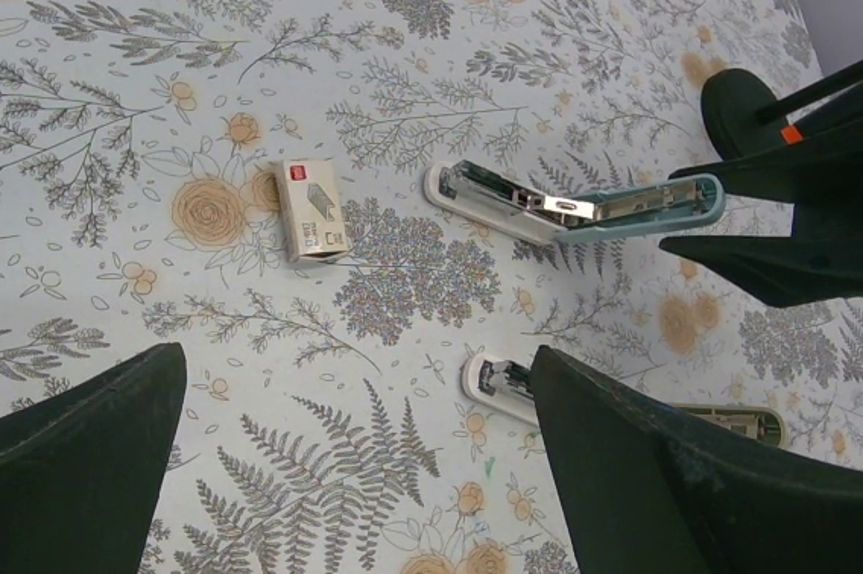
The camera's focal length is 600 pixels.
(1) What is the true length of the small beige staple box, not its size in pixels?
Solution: 5.7 cm.
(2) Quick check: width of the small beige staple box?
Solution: 3.2 cm.
